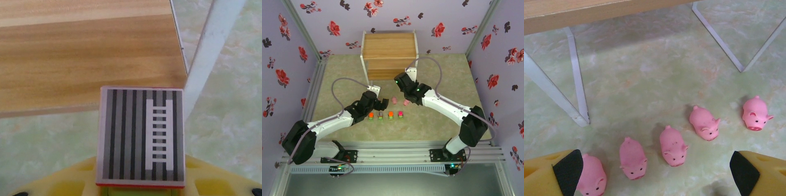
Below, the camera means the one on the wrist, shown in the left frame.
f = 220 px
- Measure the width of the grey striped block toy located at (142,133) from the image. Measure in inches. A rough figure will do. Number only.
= 1
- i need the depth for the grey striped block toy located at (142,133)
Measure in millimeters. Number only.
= 66
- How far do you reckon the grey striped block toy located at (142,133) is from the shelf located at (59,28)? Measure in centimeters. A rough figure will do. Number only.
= 15
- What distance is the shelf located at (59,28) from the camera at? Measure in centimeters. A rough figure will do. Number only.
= 18
